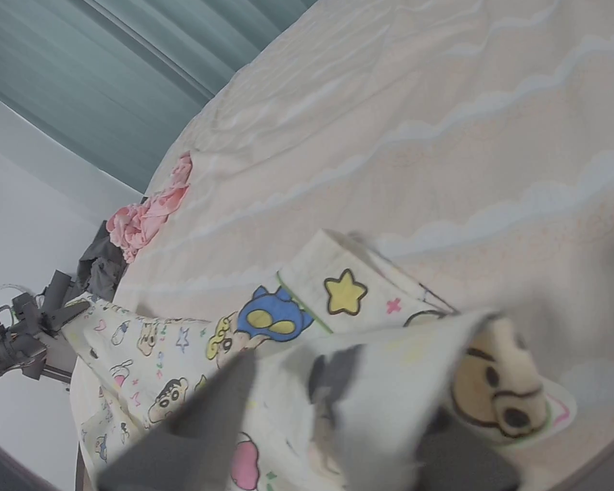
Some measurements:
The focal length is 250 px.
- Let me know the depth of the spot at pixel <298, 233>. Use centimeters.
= 18.3
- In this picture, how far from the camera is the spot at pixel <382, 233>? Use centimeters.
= 13.5
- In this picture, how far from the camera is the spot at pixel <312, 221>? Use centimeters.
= 17.7
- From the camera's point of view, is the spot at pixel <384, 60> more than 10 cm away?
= Yes.
